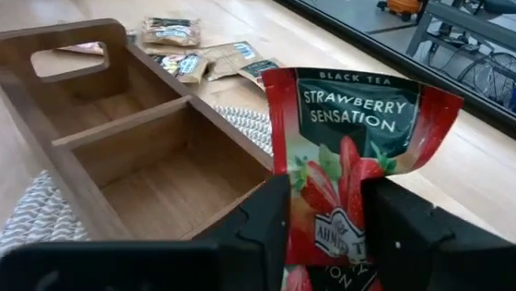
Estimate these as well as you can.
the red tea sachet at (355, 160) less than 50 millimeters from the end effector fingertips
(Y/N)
Y.
